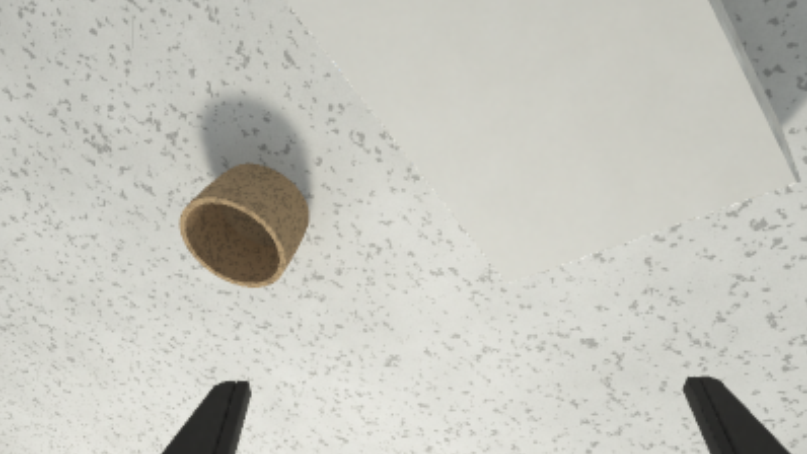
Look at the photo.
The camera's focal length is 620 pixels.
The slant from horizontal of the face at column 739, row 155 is 0°.
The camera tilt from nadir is 42°.
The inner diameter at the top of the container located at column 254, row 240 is 33 millimeters.
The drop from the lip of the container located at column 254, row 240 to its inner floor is 18 millimeters.
